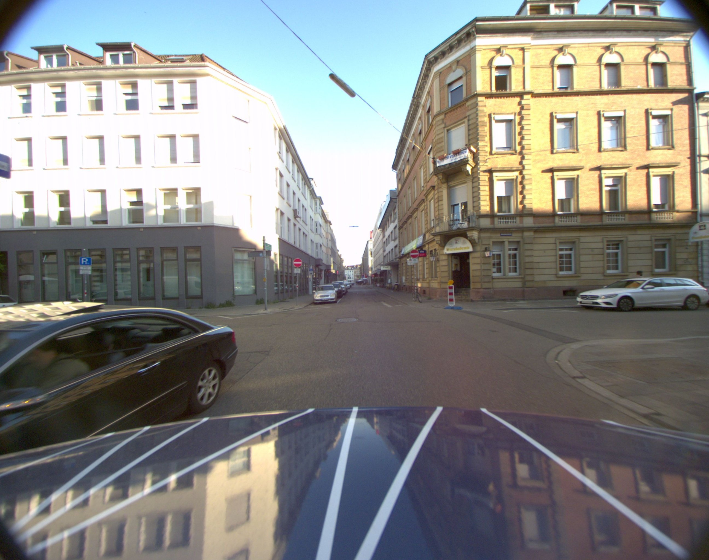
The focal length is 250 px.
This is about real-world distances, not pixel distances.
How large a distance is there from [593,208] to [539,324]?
39.0 feet

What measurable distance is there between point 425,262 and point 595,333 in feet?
49.1

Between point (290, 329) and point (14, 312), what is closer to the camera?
point (290, 329)

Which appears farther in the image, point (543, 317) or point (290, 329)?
point (543, 317)

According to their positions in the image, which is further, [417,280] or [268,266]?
[417,280]

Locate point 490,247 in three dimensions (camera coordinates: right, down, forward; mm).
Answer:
(8123, -2107, 15076)

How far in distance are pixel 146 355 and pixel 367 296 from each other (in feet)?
82.7

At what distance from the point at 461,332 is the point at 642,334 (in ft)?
16.2

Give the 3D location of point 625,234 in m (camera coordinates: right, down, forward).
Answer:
(16.43, -2.93, 15.20)

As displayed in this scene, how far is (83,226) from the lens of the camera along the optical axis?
49.8ft

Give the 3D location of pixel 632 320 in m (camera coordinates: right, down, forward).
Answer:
(10.07, 1.37, 9.07)

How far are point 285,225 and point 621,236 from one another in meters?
23.4

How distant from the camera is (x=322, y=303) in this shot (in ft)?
64.7

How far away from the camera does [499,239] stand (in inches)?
596

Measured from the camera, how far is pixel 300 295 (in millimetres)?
26835

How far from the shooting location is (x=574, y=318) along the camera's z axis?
32.0ft

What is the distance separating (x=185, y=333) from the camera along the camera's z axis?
3.04 m

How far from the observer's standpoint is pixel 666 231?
49.8 ft

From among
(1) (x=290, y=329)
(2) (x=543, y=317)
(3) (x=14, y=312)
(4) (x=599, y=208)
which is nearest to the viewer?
(1) (x=290, y=329)

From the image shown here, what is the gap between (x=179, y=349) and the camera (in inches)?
121

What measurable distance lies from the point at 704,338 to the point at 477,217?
10.3 m

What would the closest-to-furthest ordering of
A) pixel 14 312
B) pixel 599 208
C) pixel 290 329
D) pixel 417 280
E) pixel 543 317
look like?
pixel 290 329 → pixel 543 317 → pixel 14 312 → pixel 599 208 → pixel 417 280

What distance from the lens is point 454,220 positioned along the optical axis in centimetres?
1709
